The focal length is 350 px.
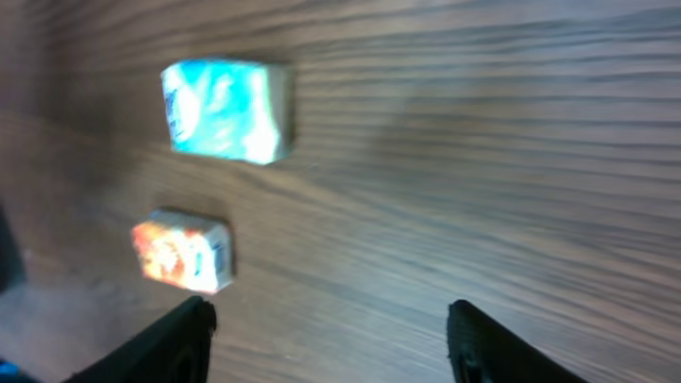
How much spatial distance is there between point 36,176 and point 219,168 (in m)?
0.231

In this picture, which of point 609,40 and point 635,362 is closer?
point 609,40

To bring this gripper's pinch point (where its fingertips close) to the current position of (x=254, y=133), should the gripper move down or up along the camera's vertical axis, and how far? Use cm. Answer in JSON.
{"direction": "up", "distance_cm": 6.6}

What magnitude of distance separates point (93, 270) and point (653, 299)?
44.9 cm

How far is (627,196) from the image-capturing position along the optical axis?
6.14 inches

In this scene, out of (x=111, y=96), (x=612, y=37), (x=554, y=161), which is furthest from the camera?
(x=111, y=96)

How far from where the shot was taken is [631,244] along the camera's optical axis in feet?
0.531

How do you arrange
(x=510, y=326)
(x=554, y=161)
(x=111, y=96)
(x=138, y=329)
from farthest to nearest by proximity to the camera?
(x=138, y=329), (x=111, y=96), (x=510, y=326), (x=554, y=161)

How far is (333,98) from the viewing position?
0.194 m

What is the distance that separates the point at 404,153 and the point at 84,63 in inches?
9.88

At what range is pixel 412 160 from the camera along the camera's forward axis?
0.188 m

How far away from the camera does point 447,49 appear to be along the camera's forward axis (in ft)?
0.538

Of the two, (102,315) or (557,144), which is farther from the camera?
(102,315)

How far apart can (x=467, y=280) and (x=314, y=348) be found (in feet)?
0.442

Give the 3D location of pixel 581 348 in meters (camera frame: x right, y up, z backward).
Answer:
(0.134, -0.087, -0.187)

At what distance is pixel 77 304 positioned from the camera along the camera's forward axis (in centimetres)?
39.2

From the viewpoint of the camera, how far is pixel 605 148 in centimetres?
15.3

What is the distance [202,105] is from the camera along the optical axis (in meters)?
0.194

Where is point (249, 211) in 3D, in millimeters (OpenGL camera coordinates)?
(-62, -15, -246)

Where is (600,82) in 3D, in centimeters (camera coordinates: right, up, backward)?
(11.2, 4.6, -14.6)

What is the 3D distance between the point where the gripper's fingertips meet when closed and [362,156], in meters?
0.118

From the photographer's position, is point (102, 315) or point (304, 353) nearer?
point (304, 353)

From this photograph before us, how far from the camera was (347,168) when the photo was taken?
0.205 metres

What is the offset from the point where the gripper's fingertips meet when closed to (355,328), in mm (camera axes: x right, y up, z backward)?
(13, -63, -149)

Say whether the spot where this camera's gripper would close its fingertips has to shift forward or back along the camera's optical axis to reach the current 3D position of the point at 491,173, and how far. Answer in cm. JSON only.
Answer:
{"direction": "forward", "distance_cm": 8.1}

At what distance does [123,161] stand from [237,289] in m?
0.140

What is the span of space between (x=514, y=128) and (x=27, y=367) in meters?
0.717
